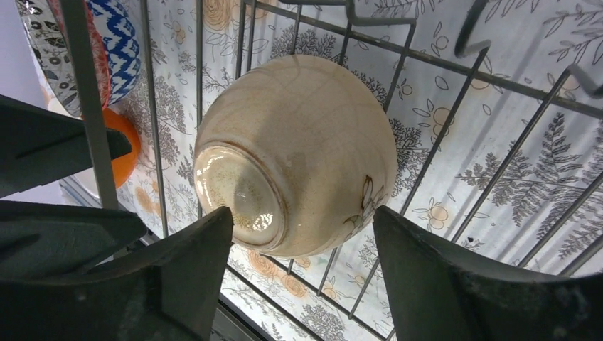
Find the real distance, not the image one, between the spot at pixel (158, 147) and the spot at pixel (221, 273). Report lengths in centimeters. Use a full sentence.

From the spot at pixel (158, 147) to the spot at pixel (221, 273) it is 26.2 cm.

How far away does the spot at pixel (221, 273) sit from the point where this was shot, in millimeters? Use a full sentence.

The spot at pixel (221, 273) sits 131 mm from the camera.

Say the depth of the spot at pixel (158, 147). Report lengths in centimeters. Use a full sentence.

The distance between the lens and the spot at pixel (158, 147) is 34.6 cm.

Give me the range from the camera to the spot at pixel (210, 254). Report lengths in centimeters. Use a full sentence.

The camera is separated from the spot at pixel (210, 254) by 11.5 cm.

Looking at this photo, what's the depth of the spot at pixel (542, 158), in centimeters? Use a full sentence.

Measured from the camera, the spot at pixel (542, 158) is 14.7 cm away.

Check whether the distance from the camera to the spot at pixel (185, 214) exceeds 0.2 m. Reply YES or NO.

YES

